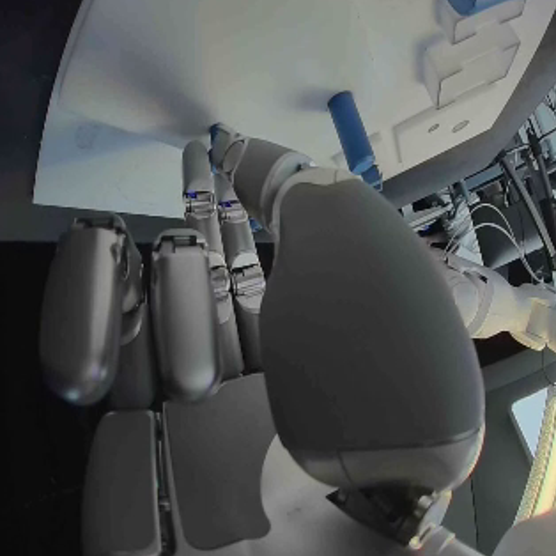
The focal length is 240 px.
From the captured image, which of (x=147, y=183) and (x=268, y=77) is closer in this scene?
(x=268, y=77)

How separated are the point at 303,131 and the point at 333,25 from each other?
0.082 meters

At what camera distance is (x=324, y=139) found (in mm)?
181

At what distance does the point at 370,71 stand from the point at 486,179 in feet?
4.621

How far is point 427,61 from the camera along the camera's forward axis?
0.108 meters

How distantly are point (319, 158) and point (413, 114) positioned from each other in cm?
9.8

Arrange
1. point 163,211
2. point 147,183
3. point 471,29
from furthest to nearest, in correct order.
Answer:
point 163,211
point 147,183
point 471,29

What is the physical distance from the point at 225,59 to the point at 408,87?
138 millimetres

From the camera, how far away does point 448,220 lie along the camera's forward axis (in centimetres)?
130.6

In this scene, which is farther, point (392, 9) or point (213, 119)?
point (213, 119)

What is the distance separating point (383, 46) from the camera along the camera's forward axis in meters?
0.100

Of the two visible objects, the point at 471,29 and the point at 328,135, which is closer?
the point at 471,29

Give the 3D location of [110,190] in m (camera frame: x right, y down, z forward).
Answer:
(-0.135, -0.051, 0.157)

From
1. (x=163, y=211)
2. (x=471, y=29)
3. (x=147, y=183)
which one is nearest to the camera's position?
(x=471, y=29)

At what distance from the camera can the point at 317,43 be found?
3.63 inches

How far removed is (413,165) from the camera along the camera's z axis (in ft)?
0.994

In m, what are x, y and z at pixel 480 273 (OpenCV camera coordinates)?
(0.366, 0.008, 0.338)

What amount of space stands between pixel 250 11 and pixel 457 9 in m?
0.091

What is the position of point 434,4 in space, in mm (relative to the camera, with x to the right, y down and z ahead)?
(83, -111, 72)

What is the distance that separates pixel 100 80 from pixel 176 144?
64 mm

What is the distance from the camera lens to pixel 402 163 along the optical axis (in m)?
0.283

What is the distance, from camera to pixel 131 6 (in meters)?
0.051

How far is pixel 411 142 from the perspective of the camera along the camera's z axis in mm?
216
